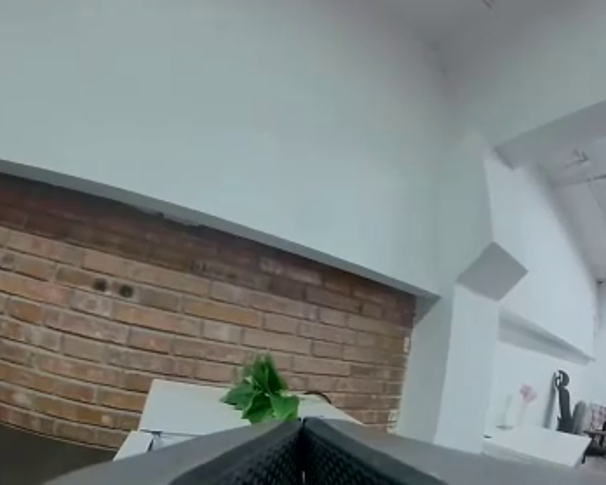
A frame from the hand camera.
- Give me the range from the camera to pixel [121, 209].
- 643 millimeters
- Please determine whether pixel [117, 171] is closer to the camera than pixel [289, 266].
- yes
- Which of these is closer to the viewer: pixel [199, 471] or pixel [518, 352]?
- pixel [199, 471]
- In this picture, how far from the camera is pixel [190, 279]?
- 685 millimeters
